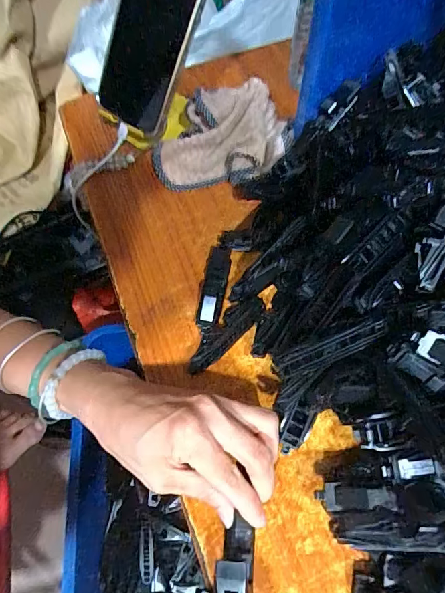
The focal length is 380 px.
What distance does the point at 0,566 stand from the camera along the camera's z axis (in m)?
0.50

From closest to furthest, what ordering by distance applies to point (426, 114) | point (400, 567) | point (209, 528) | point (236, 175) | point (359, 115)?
point (400, 567) → point (209, 528) → point (426, 114) → point (359, 115) → point (236, 175)

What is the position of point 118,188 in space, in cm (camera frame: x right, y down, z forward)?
(-10.8, -11.2, 39.1)

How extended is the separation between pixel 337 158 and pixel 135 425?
25.0 centimetres

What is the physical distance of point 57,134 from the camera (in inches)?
25.16

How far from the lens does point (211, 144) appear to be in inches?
14.55

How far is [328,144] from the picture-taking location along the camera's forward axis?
32.0 centimetres

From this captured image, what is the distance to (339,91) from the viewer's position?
32.9cm

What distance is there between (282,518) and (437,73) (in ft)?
1.17

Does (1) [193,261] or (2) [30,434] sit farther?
(2) [30,434]

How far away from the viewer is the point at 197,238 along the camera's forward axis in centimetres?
35.9

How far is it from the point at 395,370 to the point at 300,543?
127 mm

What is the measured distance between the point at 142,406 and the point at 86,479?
17.73 inches

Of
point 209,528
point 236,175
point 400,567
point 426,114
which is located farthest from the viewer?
point 236,175

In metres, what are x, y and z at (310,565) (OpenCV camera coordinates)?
(0.055, 0.169, 0.245)

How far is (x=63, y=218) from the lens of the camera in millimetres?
681

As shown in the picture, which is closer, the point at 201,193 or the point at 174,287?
the point at 174,287

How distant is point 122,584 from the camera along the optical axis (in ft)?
1.83

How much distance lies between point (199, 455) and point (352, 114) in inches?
11.80

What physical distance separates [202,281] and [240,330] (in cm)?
5.9

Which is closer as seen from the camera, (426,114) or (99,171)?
(426,114)

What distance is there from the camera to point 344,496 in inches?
9.25

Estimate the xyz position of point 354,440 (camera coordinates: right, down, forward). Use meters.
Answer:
(0.095, 0.103, 0.279)
